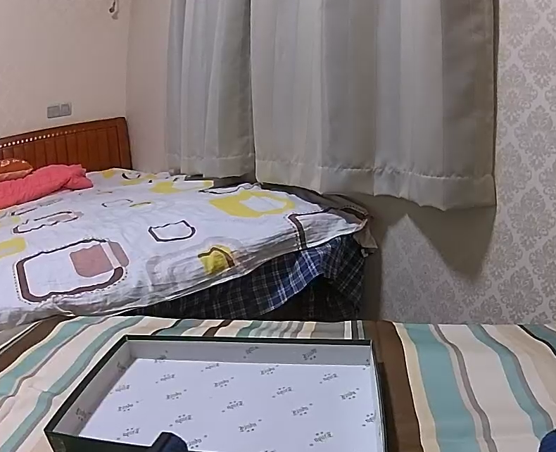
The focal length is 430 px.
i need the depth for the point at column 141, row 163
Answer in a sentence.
From the viewpoint of this photo, the point at column 141, row 163 is 279 centimeters away.
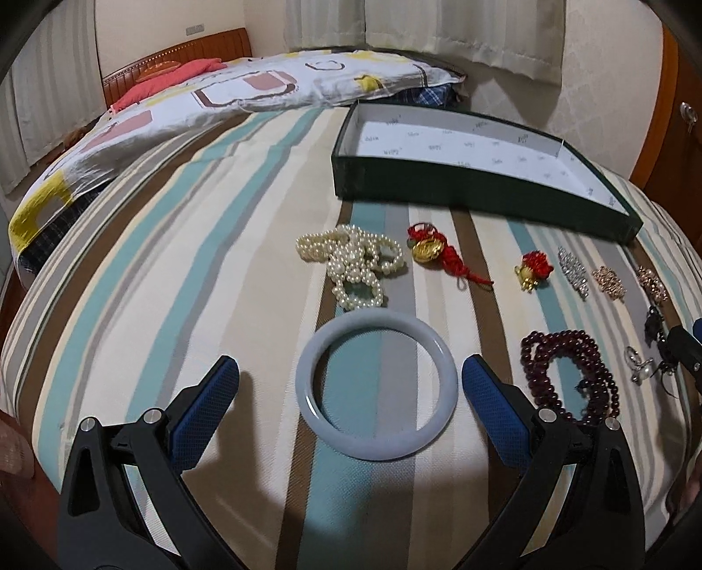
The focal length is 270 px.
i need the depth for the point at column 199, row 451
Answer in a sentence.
From the viewpoint of this photo, the point at column 199, row 451 is 7 centimeters away.
